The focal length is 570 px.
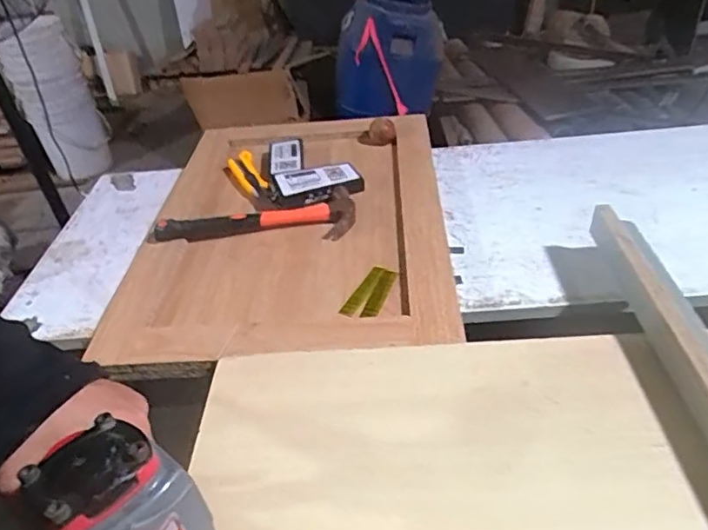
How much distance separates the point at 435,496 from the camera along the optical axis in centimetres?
43.2

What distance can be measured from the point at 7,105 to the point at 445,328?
4.916 feet

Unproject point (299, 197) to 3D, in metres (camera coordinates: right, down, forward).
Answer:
(-0.075, -0.092, 0.803)

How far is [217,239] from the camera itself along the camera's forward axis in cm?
76.3

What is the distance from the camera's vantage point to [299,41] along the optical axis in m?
2.289

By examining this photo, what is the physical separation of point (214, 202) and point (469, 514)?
0.621m

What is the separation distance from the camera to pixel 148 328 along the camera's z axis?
622 millimetres

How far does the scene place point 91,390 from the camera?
30.2 cm

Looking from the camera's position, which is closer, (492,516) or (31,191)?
(492,516)

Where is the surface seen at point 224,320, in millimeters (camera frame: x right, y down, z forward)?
(-141, 61, 627)

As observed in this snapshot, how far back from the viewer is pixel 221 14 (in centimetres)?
257.3

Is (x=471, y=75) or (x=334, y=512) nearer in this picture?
(x=334, y=512)

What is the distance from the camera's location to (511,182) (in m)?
0.859

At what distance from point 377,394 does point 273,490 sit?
5.09 inches

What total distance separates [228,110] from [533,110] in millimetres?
1238

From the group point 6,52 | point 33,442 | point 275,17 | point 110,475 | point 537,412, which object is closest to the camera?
point 110,475

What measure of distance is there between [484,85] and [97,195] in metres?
1.908

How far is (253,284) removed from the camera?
2.242 feet

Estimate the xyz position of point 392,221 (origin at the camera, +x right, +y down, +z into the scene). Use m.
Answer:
(0.051, -0.057, 0.758)

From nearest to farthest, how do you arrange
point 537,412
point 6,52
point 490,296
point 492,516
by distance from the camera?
point 492,516 → point 537,412 → point 490,296 → point 6,52

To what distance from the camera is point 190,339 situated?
0.605m

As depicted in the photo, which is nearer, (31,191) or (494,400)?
(494,400)

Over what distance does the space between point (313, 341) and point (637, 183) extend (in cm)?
54.4
